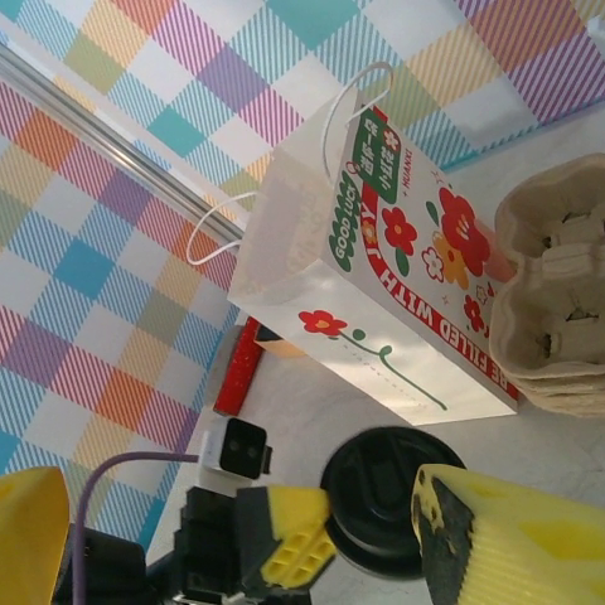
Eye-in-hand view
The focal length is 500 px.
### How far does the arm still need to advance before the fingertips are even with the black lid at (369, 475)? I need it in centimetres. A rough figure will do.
14 cm

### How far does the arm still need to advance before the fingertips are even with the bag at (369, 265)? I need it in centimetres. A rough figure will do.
28 cm

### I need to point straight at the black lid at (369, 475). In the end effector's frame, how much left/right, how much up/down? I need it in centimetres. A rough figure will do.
Right 8 cm / down 14 cm

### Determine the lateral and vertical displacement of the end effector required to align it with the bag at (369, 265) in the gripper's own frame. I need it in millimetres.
Right 101 mm / down 66 mm

